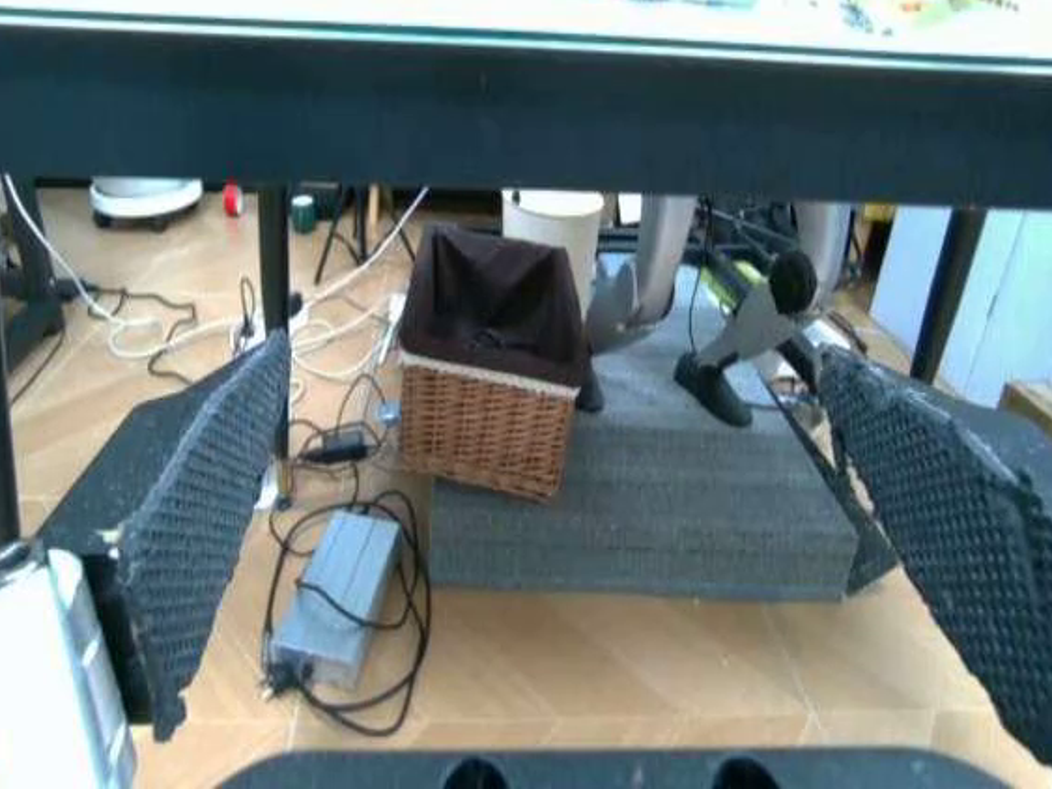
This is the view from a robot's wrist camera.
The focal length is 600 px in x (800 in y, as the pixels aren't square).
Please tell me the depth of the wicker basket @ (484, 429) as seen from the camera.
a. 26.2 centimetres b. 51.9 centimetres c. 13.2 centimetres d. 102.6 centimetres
d.

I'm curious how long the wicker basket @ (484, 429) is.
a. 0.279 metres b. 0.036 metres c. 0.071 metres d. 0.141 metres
a.

